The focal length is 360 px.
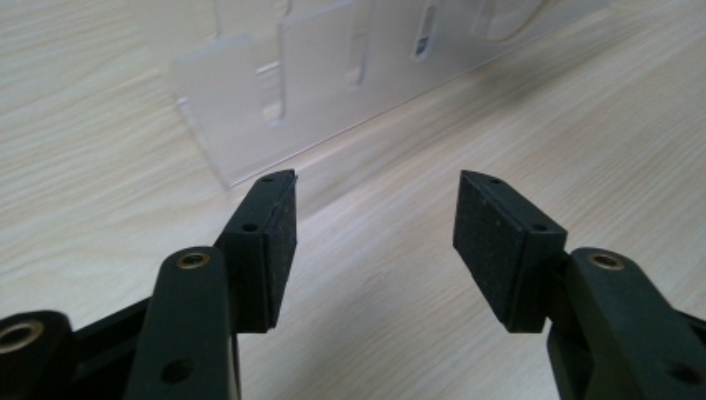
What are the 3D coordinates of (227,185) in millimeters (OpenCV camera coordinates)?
(-55, -6, 159)

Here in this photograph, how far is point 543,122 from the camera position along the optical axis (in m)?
0.192

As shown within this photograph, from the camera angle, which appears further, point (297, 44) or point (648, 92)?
point (648, 92)

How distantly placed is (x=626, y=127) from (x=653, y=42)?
94 millimetres

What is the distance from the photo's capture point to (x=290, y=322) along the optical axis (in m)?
0.132

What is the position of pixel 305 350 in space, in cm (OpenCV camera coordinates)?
(-1.6, 5.3, 12.7)

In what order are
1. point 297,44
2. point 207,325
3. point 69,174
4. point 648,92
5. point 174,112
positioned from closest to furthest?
point 207,325 < point 297,44 < point 69,174 < point 174,112 < point 648,92

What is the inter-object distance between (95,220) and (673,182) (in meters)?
0.266

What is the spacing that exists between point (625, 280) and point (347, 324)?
90 mm

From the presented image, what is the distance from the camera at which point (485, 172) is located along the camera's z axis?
0.568 ft

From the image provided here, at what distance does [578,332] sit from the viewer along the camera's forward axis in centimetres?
6.8

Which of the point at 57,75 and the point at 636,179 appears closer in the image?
the point at 636,179

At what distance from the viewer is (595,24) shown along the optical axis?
24.6 centimetres

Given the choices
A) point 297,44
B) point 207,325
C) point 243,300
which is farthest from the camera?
point 297,44

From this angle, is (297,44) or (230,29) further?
(230,29)

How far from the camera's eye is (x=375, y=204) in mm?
161

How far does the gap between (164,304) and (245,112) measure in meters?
0.088

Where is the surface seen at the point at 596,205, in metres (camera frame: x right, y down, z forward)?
(0.113, 0.003, 0.165)

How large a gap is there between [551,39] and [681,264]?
0.156m

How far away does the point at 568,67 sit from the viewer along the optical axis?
219 mm

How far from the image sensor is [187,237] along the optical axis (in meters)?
0.148

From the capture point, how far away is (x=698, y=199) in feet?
0.555

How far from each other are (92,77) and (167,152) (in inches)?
2.94
